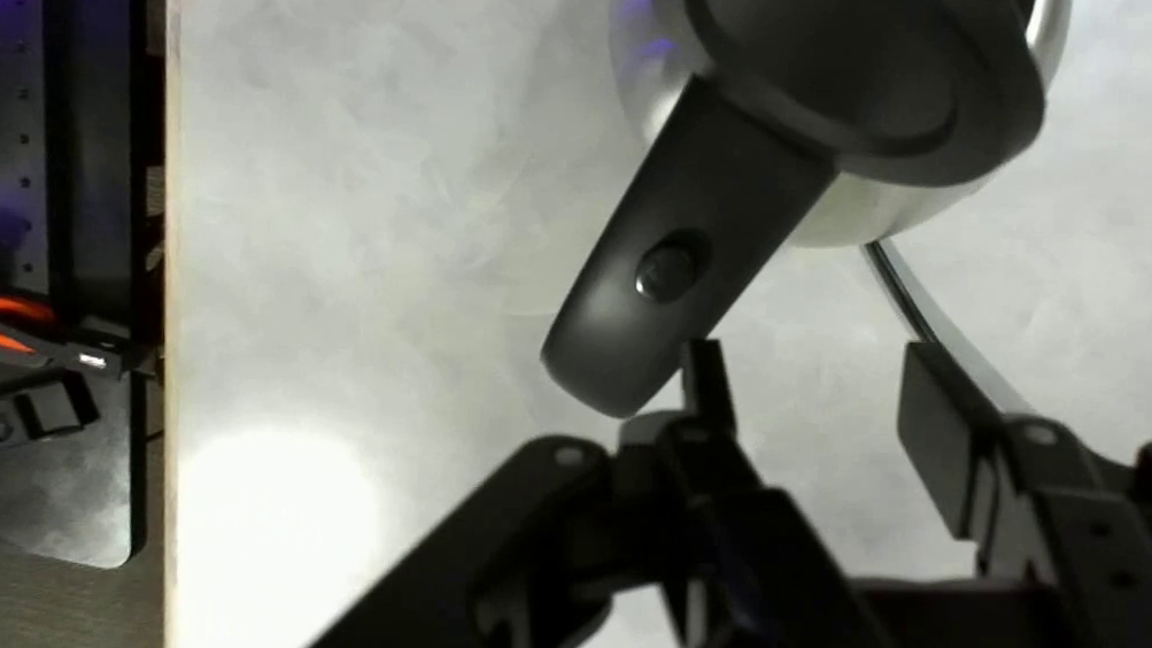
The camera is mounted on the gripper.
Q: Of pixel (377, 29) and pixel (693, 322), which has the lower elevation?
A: Pixel (377, 29)
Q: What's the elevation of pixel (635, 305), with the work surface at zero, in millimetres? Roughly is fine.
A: 226 mm
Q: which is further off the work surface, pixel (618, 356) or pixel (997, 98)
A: Pixel (997, 98)
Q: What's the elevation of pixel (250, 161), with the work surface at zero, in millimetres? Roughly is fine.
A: 0 mm
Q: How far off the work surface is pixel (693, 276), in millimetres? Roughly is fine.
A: 232 mm
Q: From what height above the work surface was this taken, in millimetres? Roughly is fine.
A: 433 mm
